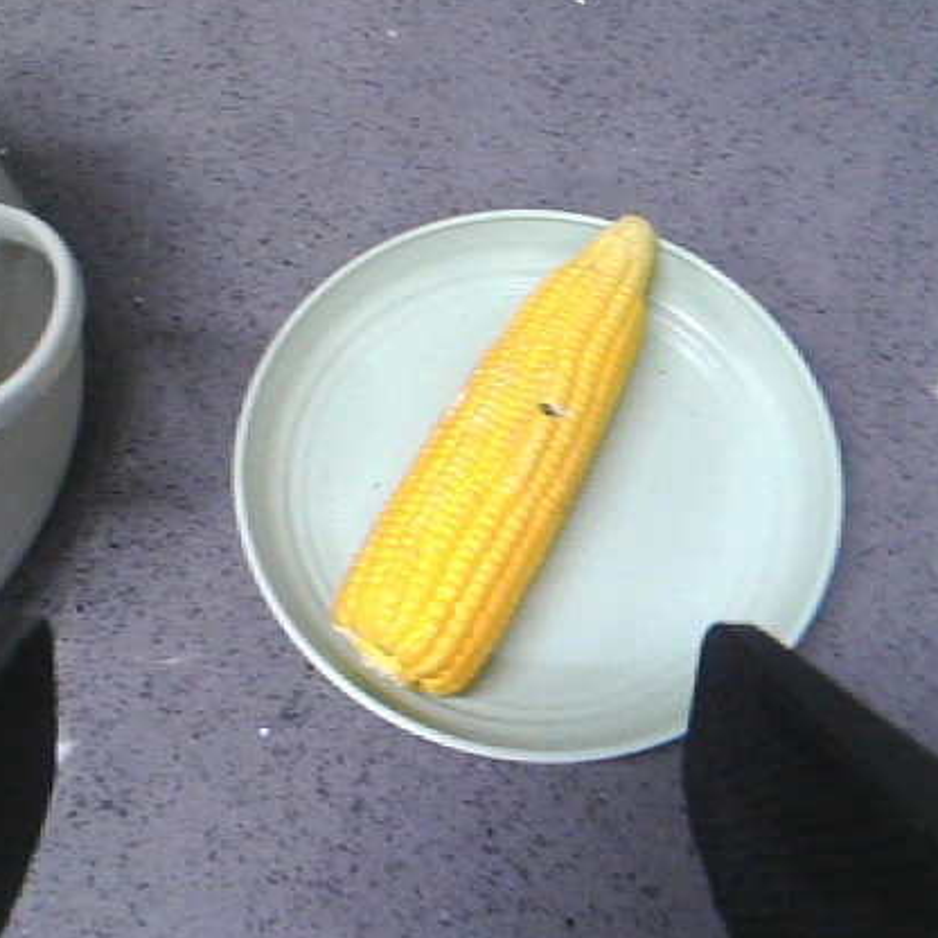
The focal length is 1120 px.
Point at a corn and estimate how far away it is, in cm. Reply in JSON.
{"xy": [452, 558], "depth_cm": 32.8}
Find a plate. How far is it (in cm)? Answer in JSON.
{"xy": [706, 515], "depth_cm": 37.1}
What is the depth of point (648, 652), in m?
0.35
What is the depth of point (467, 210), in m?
0.45
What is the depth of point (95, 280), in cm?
44.4
